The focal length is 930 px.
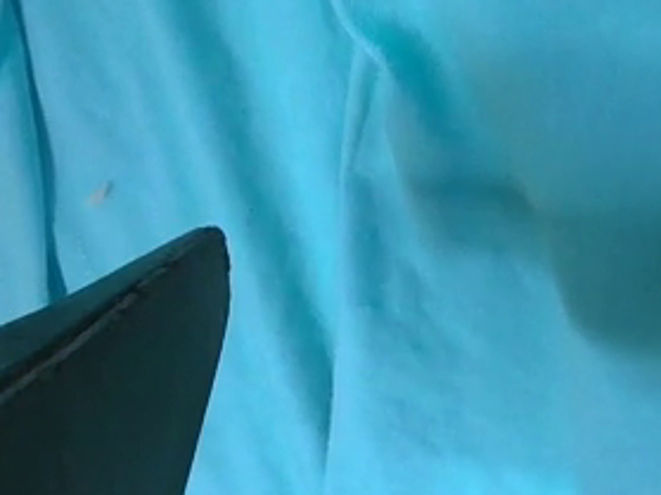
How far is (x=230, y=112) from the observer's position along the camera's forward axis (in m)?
0.190

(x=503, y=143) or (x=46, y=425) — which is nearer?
(x=46, y=425)

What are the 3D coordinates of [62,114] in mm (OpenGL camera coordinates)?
(-57, 29, -212)

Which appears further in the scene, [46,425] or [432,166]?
[432,166]

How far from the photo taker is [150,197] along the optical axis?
0.687 feet

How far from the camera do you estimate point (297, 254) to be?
19.7 cm

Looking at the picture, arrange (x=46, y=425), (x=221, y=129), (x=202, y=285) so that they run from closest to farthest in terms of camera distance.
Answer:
(x=46, y=425) → (x=202, y=285) → (x=221, y=129)

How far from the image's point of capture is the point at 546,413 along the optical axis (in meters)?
0.182

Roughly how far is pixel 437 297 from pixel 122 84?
80 mm

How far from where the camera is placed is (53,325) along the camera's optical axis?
0.357 feet

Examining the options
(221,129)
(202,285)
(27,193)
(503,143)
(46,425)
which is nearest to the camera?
(46,425)

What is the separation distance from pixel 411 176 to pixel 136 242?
71 millimetres

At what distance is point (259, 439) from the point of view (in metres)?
0.221

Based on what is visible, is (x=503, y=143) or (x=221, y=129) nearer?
(x=503, y=143)

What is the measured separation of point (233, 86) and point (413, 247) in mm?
48

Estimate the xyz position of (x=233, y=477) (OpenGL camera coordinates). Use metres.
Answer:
(-0.021, -0.052, -0.230)

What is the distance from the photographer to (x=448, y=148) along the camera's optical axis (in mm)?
170

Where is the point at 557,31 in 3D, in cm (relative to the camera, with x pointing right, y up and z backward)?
(3.8, 3.6, -15.0)

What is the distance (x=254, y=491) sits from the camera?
0.228 m

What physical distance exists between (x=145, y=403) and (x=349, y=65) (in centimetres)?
7.8

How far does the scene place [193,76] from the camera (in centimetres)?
19.1
